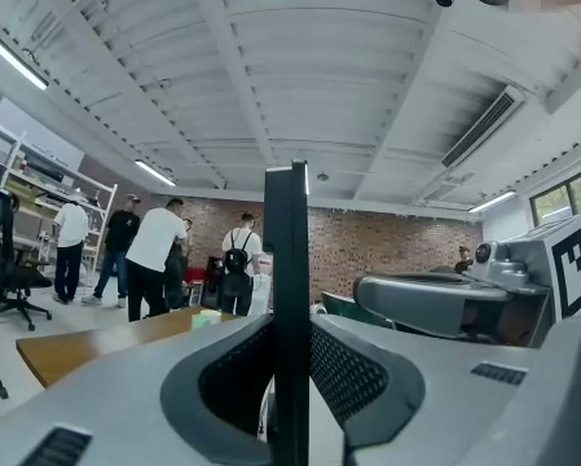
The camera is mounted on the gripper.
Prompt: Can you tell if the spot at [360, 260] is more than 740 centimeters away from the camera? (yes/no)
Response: No

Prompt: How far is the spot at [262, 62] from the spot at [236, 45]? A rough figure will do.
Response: Approximately 30 centimeters

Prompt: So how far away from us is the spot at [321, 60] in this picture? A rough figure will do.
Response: Approximately 139 centimeters

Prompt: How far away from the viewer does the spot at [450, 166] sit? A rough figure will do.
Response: Approximately 217 centimeters

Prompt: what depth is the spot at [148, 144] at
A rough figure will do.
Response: Approximately 287 centimeters

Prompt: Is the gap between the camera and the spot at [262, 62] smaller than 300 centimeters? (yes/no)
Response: Yes

